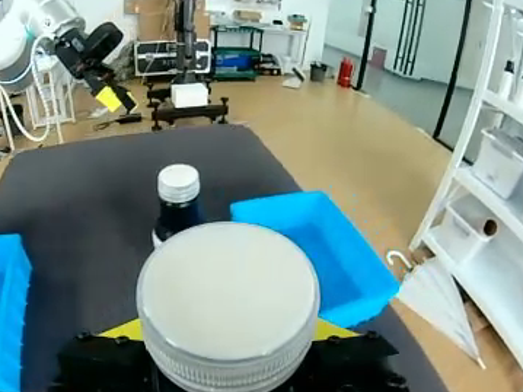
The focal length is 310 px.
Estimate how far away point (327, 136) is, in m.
2.74
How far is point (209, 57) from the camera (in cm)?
359.9
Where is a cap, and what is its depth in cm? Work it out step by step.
Location: (179, 182)
Opposite edges: (158, 184), (198, 184)
Size in the image = 198 − 158 = 40 px
Actual size ≈ 3.9 cm
Depth = focal length × actual size ÷ size in the image = 310 × 3.9 ÷ 40 = 30.2 cm
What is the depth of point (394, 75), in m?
3.52
